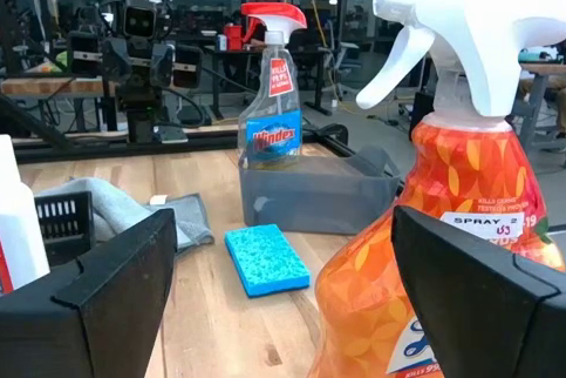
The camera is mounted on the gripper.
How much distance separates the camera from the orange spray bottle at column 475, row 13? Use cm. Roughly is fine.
Depth: 16 cm.
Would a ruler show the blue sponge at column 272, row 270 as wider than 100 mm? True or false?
false
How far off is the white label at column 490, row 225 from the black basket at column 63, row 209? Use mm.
Close to 431 mm.
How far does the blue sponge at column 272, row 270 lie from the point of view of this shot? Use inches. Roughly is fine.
15 in from the camera.
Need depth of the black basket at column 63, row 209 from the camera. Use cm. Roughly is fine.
It's about 45 cm away.
